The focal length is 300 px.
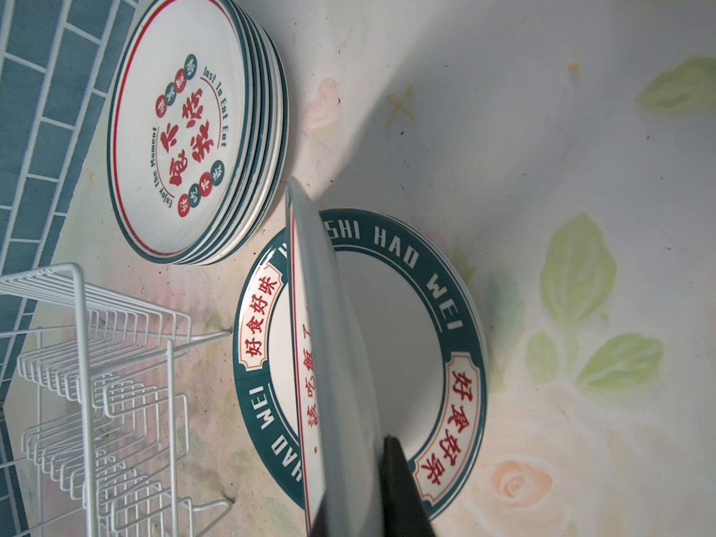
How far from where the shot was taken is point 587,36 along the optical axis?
0.152 metres

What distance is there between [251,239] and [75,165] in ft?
1.443

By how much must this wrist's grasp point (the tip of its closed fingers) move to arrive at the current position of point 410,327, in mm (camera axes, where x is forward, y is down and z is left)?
(79, -22, -28)

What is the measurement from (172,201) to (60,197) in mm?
414

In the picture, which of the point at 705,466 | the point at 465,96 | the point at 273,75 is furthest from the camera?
the point at 273,75

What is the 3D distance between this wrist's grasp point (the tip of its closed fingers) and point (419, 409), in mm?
84

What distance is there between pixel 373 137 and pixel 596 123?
12.6 cm

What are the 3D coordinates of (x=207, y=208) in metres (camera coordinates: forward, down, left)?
(0.244, -0.043, 0.118)

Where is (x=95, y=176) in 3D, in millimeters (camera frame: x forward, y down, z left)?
(453, -124, 378)

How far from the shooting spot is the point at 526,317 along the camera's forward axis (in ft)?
0.528

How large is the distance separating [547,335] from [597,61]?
13.1 centimetres

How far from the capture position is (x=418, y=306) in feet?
0.549

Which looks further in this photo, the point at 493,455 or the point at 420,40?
the point at 420,40

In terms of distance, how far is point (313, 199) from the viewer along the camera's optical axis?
0.788 ft

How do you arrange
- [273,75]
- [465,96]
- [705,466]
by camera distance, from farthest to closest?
[273,75]
[465,96]
[705,466]

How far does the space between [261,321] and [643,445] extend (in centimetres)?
23.0

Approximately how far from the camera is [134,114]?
0.297 metres

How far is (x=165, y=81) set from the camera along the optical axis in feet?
0.925

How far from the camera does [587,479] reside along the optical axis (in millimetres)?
144

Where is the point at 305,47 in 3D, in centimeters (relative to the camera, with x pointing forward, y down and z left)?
(24.8, -16.3, 4.1)

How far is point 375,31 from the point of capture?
21.5cm

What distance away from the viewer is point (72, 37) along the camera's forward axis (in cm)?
40.8

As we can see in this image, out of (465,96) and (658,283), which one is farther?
(465,96)

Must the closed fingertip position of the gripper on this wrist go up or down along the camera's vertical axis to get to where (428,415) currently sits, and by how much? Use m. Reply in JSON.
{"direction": "down", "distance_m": 0.022}

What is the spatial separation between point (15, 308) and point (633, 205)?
924 millimetres

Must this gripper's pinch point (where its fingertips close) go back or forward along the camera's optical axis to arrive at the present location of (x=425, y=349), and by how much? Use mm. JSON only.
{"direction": "forward", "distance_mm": 74}

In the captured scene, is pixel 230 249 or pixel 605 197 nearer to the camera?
pixel 605 197
